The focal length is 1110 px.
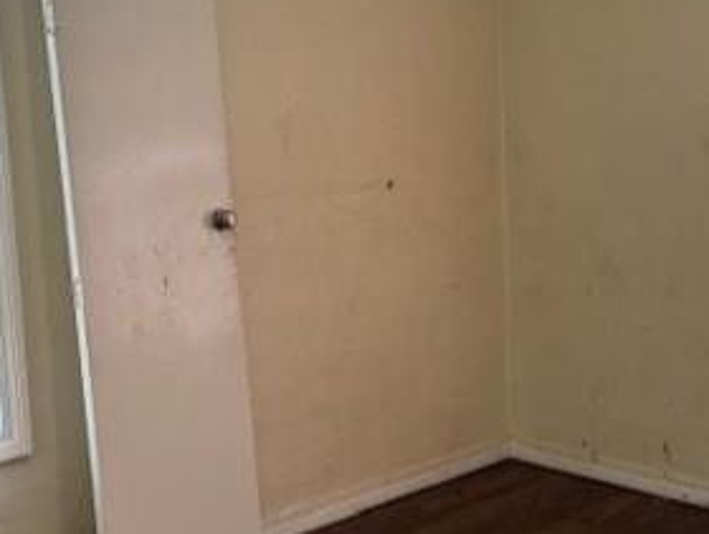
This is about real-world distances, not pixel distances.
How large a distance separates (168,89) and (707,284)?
1874mm

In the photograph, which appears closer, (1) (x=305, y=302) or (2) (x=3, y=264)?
(2) (x=3, y=264)

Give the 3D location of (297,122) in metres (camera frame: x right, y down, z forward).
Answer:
(-0.19, -0.47, 3.57)

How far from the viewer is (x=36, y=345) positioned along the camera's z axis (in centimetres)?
298

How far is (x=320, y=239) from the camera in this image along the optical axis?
3676 millimetres

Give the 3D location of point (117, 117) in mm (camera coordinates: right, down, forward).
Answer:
(-654, -412, 3003)

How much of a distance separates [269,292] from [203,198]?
45 cm

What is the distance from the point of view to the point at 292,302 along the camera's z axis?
361cm

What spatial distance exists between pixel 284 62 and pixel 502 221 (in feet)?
3.95

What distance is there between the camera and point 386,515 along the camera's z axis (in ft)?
12.6

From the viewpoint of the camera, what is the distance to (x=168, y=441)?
3139 millimetres

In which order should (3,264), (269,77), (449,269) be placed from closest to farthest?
(3,264) → (269,77) → (449,269)

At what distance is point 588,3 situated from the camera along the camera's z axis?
390 cm

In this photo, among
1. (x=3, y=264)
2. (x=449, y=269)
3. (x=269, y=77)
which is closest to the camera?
(x=3, y=264)

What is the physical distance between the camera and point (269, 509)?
3.59 metres

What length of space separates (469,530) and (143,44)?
6.15 ft

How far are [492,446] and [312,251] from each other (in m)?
1.22

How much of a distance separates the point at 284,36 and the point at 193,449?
1326 millimetres

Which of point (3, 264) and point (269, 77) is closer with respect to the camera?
point (3, 264)

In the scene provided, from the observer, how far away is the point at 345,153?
12.2 feet

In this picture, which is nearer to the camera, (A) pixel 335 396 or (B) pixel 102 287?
(B) pixel 102 287

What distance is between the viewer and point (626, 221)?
3.91 meters

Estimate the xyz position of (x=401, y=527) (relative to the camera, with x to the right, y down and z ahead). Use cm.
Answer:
(15, 87, 371)
